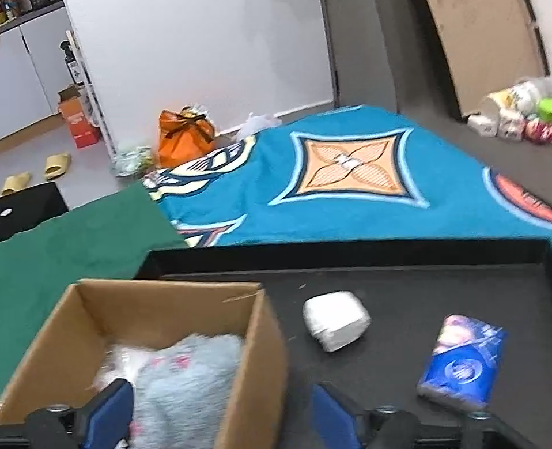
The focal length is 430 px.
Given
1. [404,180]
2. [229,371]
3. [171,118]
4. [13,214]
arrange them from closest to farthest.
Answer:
[229,371] < [404,180] < [13,214] < [171,118]

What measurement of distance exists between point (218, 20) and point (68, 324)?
1374mm

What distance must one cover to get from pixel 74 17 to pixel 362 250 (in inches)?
51.45

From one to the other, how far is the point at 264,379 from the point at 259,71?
1473 mm

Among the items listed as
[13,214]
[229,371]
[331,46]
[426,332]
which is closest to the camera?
[229,371]

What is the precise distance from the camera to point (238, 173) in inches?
22.50

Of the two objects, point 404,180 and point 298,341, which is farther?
point 404,180

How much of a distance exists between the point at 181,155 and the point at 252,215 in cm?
91.6

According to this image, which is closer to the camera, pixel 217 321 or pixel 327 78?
pixel 217 321

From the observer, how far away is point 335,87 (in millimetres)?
1725

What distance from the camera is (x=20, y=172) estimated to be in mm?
1916

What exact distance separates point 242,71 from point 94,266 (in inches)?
47.92

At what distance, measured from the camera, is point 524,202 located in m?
0.437

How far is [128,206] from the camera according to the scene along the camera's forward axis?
1.870 feet

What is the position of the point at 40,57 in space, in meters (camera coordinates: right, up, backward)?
(-1.326, 1.030, -2.106)

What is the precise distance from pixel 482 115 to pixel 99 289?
686 millimetres

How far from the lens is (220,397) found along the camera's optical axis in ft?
0.764

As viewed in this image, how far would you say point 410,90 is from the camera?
2.384ft

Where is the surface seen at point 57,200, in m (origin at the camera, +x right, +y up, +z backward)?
(-0.654, 0.087, -1.179)

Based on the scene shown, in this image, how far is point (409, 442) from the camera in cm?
7.6

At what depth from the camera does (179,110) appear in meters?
1.489

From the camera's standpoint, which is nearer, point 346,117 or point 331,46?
point 346,117

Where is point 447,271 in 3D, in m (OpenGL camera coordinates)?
(0.160, -0.039, -0.375)
